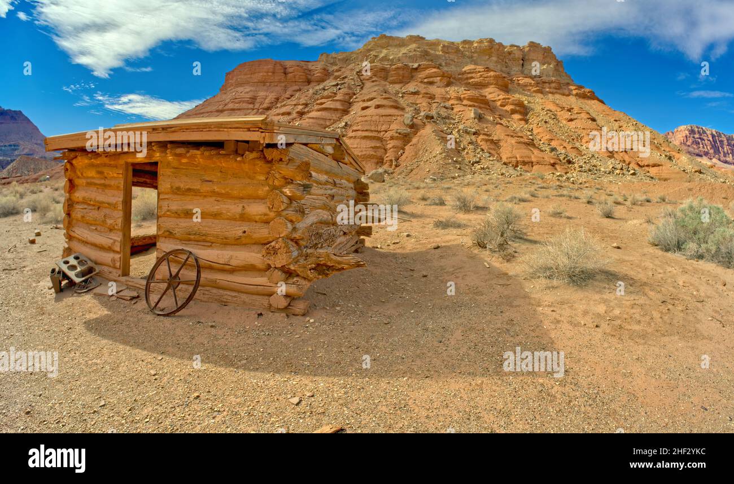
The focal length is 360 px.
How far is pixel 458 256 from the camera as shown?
7.37 m

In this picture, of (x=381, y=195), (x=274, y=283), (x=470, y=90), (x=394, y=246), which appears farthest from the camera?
(x=470, y=90)

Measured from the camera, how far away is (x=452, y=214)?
489 inches

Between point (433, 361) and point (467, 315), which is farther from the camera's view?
point (467, 315)

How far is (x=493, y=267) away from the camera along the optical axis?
662 centimetres

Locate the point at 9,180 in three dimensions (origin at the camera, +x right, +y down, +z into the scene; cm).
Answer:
(-3390, -581, 3391)

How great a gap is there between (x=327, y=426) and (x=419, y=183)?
20971 millimetres

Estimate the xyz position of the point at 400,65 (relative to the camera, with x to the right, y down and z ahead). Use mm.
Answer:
(3926, -20688, 41750)

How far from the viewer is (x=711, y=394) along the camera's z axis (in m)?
3.48

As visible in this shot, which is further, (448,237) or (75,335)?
(448,237)

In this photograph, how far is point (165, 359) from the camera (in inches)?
147

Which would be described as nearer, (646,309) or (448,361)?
(448,361)

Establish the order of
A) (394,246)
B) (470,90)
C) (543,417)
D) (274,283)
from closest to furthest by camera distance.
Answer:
(543,417), (274,283), (394,246), (470,90)

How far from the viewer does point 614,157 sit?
32688 millimetres

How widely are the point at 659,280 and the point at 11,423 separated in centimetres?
821

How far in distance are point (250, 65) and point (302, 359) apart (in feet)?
205

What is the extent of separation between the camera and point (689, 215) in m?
8.16

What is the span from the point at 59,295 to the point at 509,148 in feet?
103

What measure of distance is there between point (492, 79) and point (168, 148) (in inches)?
1778

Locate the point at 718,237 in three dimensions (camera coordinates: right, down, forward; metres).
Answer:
(6.85, -0.09, 6.96)

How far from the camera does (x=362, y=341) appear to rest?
168 inches

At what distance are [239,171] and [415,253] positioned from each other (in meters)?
4.47

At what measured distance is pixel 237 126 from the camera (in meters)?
4.36
